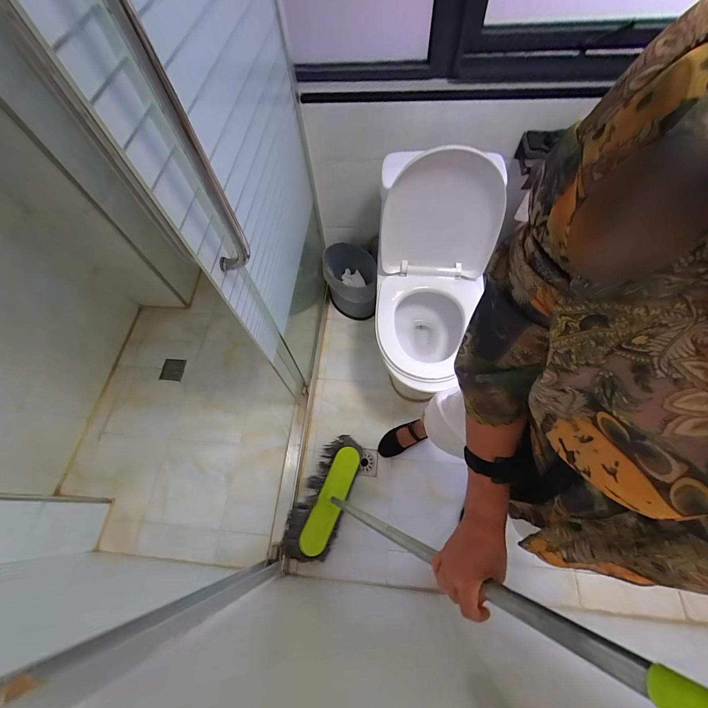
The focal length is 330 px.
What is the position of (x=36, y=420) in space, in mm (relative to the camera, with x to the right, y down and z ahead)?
(-1104, 230, 1137)

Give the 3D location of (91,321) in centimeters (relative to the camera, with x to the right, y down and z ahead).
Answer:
(-102.8, -12.7, 127.9)

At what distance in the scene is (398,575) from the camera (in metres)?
1.109

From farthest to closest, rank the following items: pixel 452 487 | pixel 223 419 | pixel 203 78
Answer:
pixel 223 419 → pixel 452 487 → pixel 203 78

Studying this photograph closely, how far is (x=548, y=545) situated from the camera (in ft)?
1.430

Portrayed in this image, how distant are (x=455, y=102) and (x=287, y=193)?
1.885ft

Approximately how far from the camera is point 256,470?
125.1cm

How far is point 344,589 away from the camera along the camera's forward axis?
1.065m

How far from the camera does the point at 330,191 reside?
4.073 ft

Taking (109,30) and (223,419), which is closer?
(109,30)

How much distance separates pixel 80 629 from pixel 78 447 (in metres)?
0.925

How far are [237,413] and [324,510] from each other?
541mm

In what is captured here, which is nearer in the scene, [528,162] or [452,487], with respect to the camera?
[528,162]

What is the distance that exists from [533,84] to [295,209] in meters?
0.795

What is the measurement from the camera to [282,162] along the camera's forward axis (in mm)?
1026

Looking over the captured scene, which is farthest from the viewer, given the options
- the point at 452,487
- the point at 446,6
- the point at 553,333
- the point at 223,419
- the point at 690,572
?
the point at 223,419

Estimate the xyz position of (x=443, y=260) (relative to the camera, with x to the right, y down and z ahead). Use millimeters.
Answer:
(298, -311, 1086)

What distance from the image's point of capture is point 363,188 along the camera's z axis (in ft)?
4.058

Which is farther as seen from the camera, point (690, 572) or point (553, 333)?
point (690, 572)

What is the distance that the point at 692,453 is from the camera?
0.190m

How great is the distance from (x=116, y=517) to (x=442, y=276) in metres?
1.450

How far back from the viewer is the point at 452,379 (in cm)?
95.3

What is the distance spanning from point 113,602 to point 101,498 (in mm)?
760
